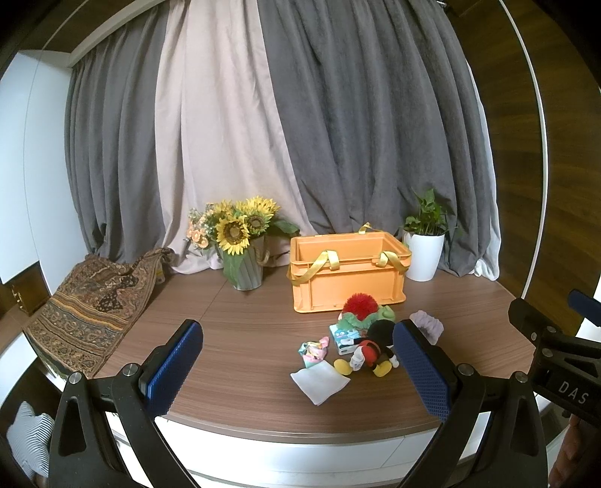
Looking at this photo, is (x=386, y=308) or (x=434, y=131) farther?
(x=434, y=131)

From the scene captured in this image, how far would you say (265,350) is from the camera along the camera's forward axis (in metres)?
0.447

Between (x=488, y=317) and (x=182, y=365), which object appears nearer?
(x=182, y=365)

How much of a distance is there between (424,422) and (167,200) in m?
0.945

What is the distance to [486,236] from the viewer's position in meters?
0.561

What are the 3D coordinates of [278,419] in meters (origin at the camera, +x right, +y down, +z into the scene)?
(-0.030, 0.257, 0.294)

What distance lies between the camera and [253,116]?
608 millimetres

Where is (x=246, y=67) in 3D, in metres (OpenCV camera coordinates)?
(-0.162, -0.596, 0.542)

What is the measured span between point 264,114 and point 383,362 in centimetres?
73.3

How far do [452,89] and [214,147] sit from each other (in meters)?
0.769

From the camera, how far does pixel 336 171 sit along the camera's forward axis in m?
0.678

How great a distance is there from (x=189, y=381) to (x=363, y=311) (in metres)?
0.373

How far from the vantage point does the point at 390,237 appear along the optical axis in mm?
616

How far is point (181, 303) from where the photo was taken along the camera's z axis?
2.077 ft

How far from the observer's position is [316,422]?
284 millimetres

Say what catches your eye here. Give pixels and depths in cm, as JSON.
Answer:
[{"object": "pink patterned cloth", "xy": [314, 351], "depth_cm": 39.4}, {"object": "small printed pouch", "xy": [340, 336], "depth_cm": 43.4}, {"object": "lilac scrunchie", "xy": [428, 325], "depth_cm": 38.3}, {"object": "orange crate", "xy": [348, 276], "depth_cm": 52.2}, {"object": "black mouse plush", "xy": [370, 347], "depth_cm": 35.3}, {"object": "red pompom", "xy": [357, 306], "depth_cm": 44.8}]

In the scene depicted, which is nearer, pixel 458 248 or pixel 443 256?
pixel 458 248

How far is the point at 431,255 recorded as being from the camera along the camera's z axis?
597 mm
